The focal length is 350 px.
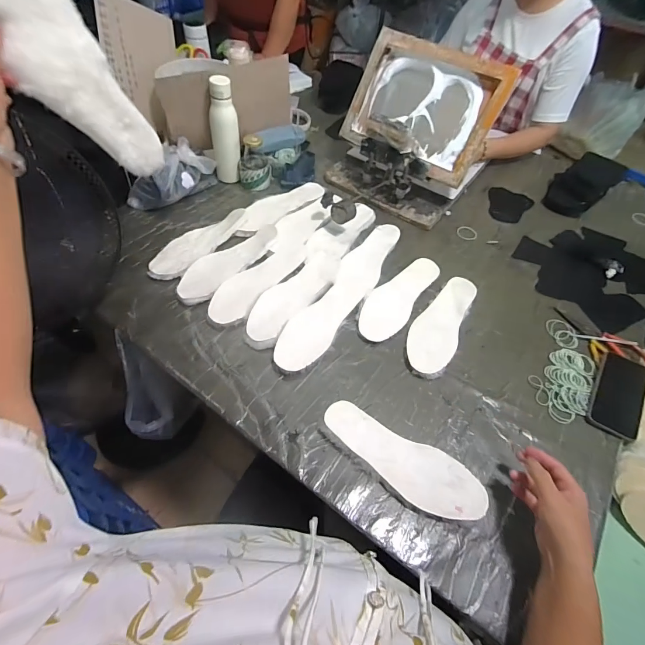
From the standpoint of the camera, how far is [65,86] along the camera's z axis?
37.2cm

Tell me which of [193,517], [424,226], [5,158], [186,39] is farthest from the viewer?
[193,517]

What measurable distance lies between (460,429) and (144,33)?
1.207 m

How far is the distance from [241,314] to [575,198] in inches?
35.55

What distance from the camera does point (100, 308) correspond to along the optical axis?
2.293ft

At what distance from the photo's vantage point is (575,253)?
2.766 ft

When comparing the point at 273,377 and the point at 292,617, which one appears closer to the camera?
the point at 292,617

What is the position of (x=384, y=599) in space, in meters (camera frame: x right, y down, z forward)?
(0.049, 0.220, 0.281)

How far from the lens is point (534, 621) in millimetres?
416

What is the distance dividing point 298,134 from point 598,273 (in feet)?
2.687

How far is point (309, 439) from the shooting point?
573 millimetres

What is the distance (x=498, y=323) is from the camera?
713 millimetres

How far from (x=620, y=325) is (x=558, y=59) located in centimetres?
76.2

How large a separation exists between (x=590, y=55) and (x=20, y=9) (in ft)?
4.106

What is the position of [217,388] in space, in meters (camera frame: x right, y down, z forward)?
(-0.182, 0.114, 0.615)

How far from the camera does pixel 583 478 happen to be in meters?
0.547

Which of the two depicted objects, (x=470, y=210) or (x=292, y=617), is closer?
(x=292, y=617)

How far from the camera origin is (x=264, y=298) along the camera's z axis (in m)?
0.707

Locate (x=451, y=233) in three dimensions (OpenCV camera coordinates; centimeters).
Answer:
(32.6, -22.4, 89.6)

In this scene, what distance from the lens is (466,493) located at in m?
0.520

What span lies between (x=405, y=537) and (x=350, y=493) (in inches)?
3.71

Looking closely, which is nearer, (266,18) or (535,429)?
(535,429)

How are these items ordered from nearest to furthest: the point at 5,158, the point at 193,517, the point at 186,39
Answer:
the point at 5,158
the point at 186,39
the point at 193,517
